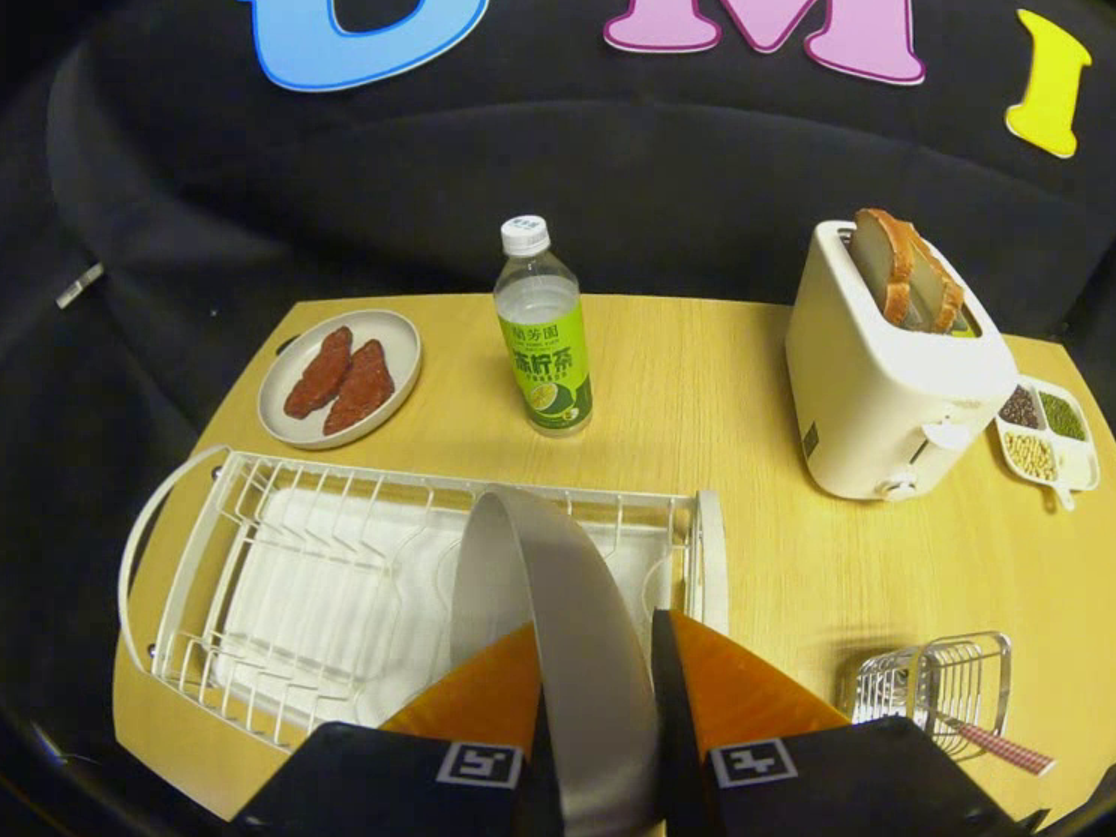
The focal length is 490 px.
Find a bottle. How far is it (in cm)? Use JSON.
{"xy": [543, 332], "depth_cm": 32.3}
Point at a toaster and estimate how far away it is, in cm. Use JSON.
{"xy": [888, 377], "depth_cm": 26.4}
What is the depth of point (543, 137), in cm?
42.2
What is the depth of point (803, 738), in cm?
6.5
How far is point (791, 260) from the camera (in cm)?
55.4
